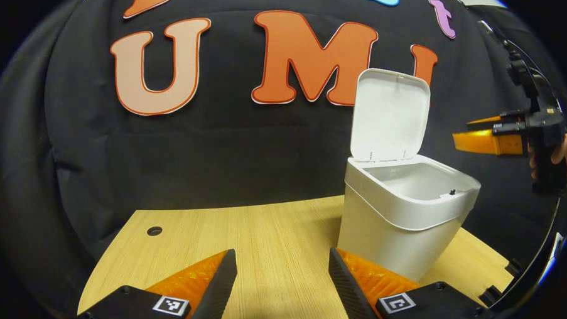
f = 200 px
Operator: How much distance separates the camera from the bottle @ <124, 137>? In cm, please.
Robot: I can't tell, because I don't see any bottle.
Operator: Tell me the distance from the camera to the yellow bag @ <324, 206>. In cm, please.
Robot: I can't see the yellow bag here.
